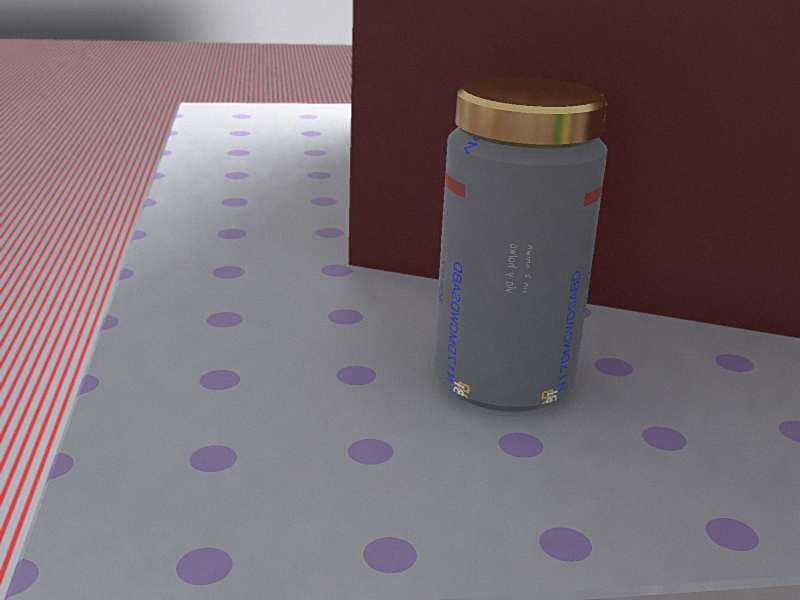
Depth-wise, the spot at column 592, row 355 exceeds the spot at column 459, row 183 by 0.080 m.
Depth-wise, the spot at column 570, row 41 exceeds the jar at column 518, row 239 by 0.089 m.
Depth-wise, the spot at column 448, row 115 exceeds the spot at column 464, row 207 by 0.115 m.
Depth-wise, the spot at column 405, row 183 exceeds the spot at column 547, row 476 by 0.146 m.
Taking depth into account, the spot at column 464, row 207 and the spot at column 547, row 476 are 0.105 m apart.
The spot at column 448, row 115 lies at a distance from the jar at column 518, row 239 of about 0.142 m.
